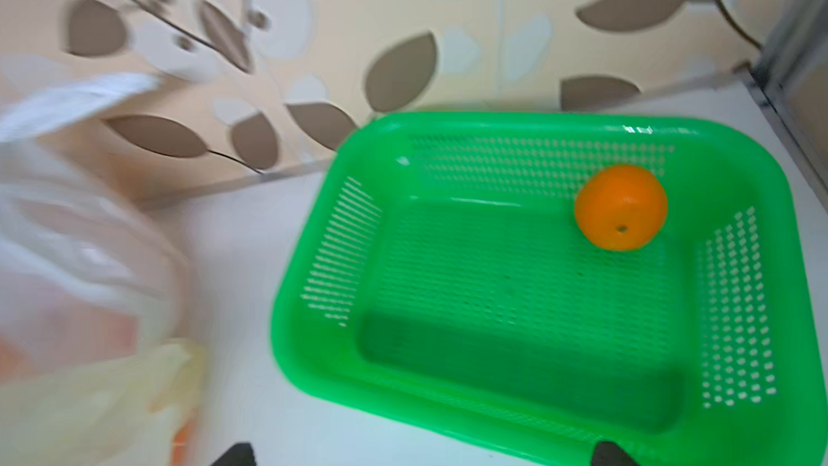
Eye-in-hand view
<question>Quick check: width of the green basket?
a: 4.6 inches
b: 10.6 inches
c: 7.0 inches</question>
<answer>b: 10.6 inches</answer>
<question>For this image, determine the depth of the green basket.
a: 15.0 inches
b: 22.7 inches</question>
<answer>a: 15.0 inches</answer>
